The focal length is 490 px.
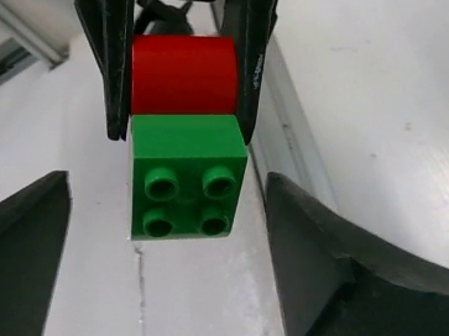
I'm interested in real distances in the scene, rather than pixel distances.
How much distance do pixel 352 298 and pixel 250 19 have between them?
96 millimetres

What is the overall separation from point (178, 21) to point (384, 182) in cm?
25.3

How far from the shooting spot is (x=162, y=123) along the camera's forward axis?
0.14 metres

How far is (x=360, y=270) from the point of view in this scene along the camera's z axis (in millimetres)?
80

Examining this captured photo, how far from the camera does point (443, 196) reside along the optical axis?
0.40 meters

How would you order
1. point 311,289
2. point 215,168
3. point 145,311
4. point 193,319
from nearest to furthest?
1. point 311,289
2. point 215,168
3. point 193,319
4. point 145,311

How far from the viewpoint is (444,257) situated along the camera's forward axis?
38.3cm

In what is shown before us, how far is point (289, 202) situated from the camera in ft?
0.39

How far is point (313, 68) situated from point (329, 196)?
0.16 metres

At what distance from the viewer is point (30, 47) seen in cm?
79.1

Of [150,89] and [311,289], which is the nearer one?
[311,289]

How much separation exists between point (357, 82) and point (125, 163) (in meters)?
0.30

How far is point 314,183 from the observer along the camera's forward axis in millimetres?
469

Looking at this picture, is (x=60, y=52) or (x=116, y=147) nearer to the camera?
(x=116, y=147)

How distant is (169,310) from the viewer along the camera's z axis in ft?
1.57

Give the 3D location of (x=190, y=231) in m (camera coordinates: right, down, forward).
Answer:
(-0.011, 0.019, 0.148)

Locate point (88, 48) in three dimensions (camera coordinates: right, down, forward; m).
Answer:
(-0.231, -0.202, 0.795)
